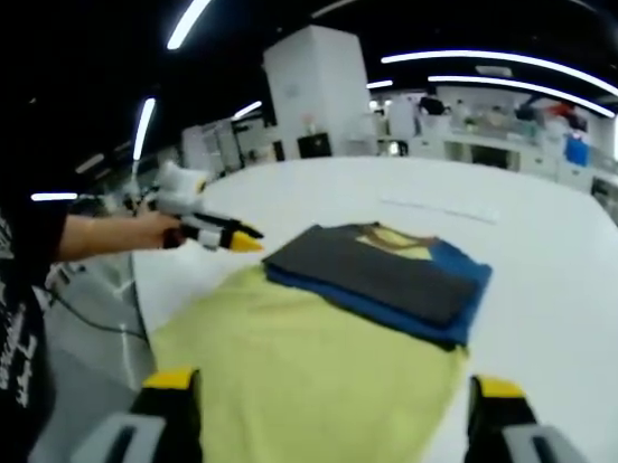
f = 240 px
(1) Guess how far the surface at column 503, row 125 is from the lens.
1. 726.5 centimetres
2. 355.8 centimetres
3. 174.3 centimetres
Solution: 2
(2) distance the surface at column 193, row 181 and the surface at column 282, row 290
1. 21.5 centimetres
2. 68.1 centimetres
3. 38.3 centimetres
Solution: 1
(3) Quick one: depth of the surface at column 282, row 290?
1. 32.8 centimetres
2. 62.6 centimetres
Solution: 1
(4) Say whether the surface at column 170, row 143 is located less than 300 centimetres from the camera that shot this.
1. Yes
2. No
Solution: 2
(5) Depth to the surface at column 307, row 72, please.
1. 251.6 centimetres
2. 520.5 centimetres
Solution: 1
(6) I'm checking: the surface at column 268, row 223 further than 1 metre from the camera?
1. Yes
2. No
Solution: 2
